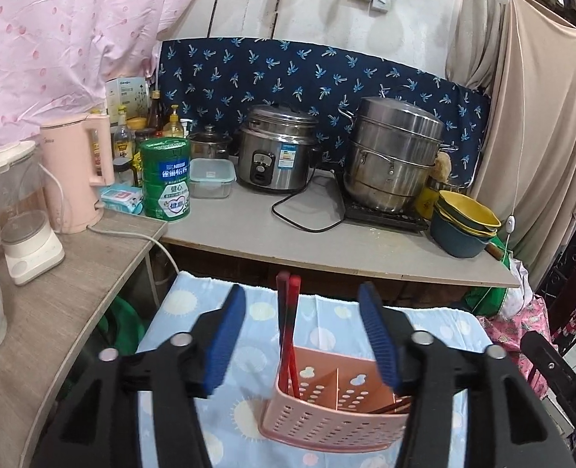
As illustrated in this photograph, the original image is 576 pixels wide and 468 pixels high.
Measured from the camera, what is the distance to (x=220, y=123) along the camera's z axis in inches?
39.61

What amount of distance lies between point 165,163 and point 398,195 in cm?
62.3

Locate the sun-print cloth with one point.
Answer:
(253, 314)

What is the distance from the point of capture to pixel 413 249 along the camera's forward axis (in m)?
0.680

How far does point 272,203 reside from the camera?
0.777 metres

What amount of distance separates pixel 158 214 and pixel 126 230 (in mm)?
100

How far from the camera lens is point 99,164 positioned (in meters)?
0.439

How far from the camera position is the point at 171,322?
0.380m

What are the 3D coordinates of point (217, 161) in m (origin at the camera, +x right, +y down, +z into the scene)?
(-0.234, -0.235, 0.820)

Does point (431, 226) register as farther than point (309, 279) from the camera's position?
Yes

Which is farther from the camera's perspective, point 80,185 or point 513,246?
point 513,246

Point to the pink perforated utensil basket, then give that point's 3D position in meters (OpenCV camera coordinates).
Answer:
(330,425), at (0.039, 0.189, 0.206)

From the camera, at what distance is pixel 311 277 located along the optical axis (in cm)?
65.3

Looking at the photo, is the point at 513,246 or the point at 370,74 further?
the point at 513,246

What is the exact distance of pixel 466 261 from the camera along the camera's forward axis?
0.667 meters

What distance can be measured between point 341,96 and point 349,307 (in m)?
0.781

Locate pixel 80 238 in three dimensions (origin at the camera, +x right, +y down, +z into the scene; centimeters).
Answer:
(-44.5, 1.6, 43.1)

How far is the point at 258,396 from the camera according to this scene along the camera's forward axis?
308 millimetres

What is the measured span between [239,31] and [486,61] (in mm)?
1072

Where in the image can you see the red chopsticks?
(288, 335)
